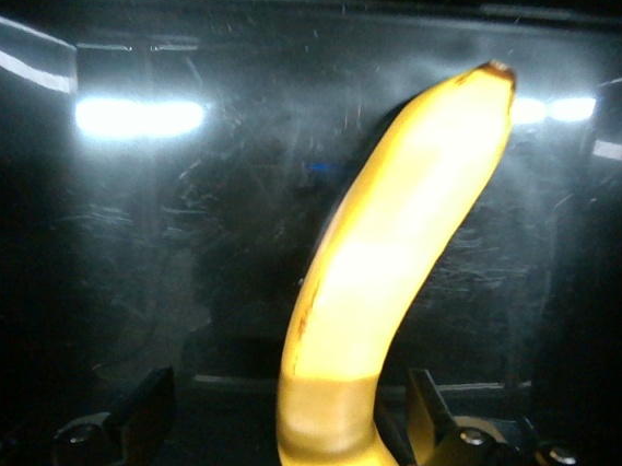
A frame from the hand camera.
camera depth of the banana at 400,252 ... 127 mm.
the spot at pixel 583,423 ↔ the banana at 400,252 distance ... 129 mm.
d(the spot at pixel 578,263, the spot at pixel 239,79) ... 150 mm.
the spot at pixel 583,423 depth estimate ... 179 mm.
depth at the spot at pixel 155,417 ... 135 mm.
